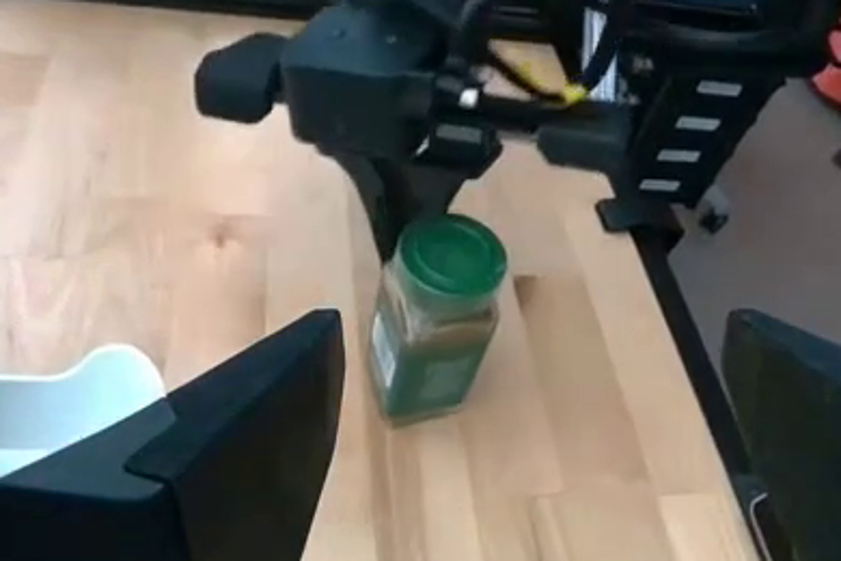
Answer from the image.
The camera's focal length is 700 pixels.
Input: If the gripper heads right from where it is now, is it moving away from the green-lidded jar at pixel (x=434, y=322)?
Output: yep
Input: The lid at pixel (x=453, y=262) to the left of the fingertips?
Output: yep
